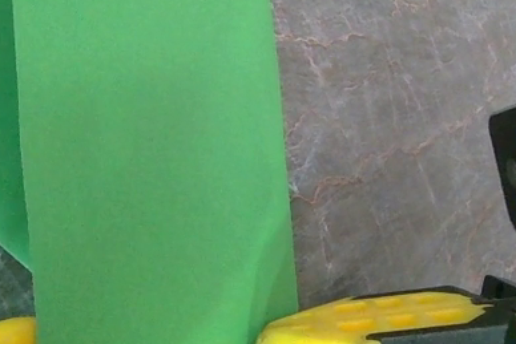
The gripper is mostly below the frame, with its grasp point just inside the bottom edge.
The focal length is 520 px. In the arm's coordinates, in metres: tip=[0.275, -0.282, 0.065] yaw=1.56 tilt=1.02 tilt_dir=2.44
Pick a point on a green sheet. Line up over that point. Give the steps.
Green sheet: at (146, 100)
Where the gripper would land: (146, 330)
Offset right in the image ≈ -0.005 m
Offset up in the image ≈ 0.055 m
Image right, in the arm's axes = (cos(yaw), sin(yaw)) = (cos(1.56), sin(1.56)) = (0.011, 1.000)
Image up, in the arm's axes = (-sin(yaw), cos(yaw)) = (-1.000, 0.011)
Move = offset right · image right + offset up · image up = -0.005 · (0.011, 1.000) + 0.055 · (-1.000, 0.011) = (-0.055, -0.004) m
New position = tip + move = (0.275, -0.282) + (-0.055, -0.004) = (0.220, -0.286) m
Length of the move = √((-0.055)² + (-0.004)²) = 0.055 m
Lined up before moving (within 0.02 m)? 0.055 ≥ 0.02, so no
